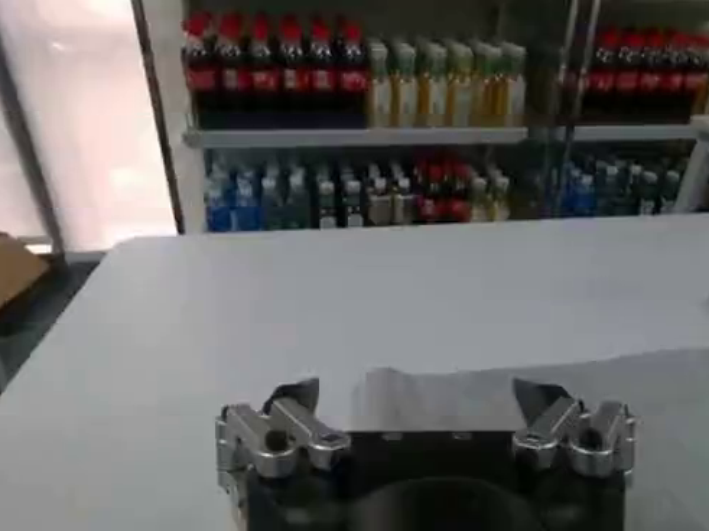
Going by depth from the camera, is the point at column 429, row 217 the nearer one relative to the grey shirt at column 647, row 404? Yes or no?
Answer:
no
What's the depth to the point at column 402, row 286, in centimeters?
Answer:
44.2 centimeters
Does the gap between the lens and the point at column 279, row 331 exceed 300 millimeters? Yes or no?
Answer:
yes
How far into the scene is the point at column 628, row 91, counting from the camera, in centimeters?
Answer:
127.5 centimeters
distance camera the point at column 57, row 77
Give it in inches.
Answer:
65.8 inches
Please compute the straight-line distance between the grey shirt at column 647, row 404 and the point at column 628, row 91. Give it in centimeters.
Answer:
126.5 centimeters
